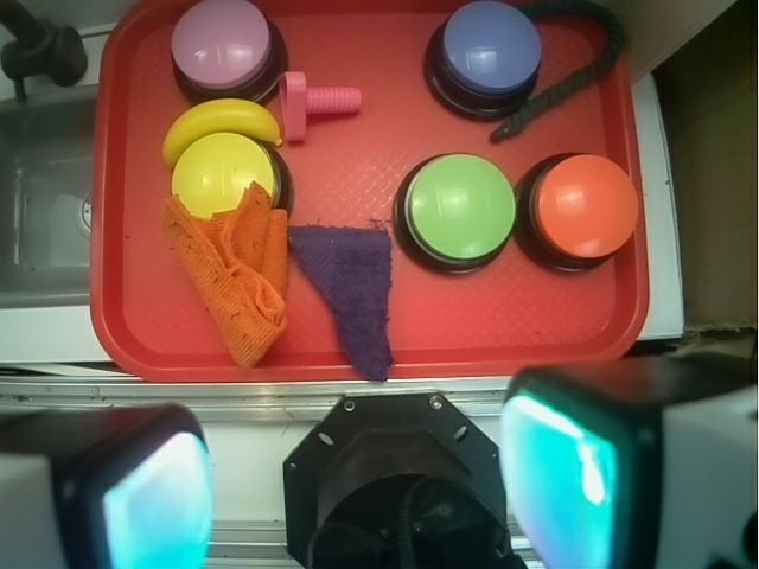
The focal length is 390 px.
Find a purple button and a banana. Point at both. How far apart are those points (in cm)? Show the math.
Purple button: pixel (483, 49), depth ≈ 26.1 cm
Banana: pixel (219, 122), depth ≈ 26.4 cm
Difference in the image plane ≈ 18.8 cm
Depth difference = 26.4 − 26.1 = 0.3 cm
Distance = √(difference in the image plane² + depth difference²) = √(18.8² + 0.3²) = 18.8 cm
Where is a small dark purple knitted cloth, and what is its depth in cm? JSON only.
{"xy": [350, 285], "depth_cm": 27.4}
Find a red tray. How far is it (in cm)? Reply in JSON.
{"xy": [522, 332], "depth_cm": 29.2}
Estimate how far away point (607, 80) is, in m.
0.29
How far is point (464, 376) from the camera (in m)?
0.28
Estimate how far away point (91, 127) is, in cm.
29.3
